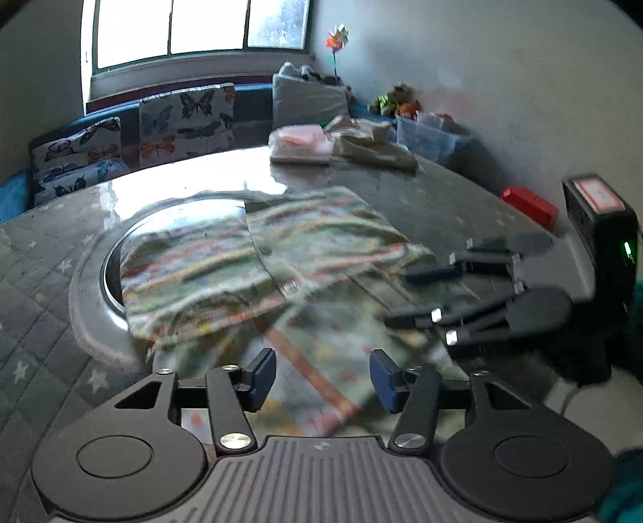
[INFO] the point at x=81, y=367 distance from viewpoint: 18 cm
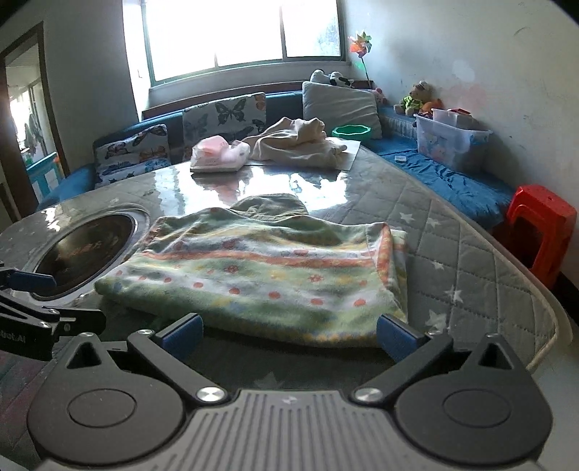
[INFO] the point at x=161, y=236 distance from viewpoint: 32 cm
